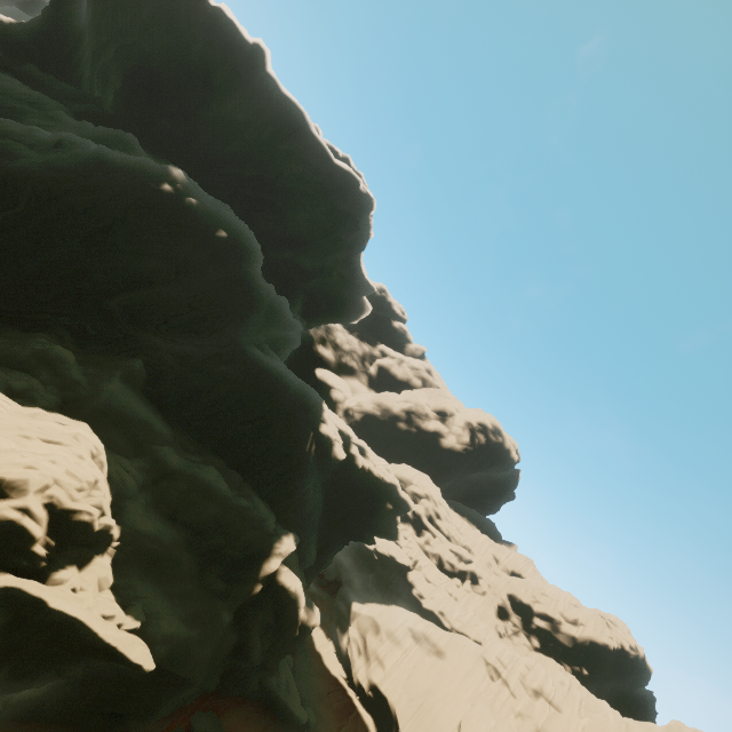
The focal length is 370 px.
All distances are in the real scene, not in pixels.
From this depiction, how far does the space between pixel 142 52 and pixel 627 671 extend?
9515 cm

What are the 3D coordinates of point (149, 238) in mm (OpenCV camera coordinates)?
(-14250, -8384, 24062)

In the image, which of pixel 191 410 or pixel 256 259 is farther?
pixel 256 259

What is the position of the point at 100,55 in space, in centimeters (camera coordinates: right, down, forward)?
(-2822, -3296, 3884)

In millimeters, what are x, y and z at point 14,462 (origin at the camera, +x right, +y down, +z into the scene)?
(-11404, 3134, 11867)

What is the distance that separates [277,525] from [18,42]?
56.4m

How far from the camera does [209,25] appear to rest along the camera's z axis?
3897cm

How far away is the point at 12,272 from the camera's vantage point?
2138cm

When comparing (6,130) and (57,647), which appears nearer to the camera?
(57,647)

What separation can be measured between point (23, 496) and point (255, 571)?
48.9 ft

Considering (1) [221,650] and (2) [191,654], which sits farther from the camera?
(1) [221,650]

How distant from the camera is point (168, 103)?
38875 millimetres

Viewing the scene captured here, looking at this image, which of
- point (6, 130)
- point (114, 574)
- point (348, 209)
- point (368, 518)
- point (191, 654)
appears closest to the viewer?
point (114, 574)

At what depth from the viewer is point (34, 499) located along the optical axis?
39.0ft

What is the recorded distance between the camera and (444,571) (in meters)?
55.5

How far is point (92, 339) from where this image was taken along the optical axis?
88.0 ft

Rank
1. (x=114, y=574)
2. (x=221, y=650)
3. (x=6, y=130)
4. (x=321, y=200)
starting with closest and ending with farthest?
(x=114, y=574) → (x=221, y=650) → (x=6, y=130) → (x=321, y=200)

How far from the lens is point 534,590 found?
5375cm

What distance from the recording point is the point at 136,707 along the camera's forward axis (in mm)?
16875

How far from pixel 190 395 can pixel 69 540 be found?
15.4m

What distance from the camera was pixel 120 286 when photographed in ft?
83.3

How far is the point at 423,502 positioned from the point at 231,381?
46.8 metres

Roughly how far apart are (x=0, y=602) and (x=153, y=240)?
2065cm
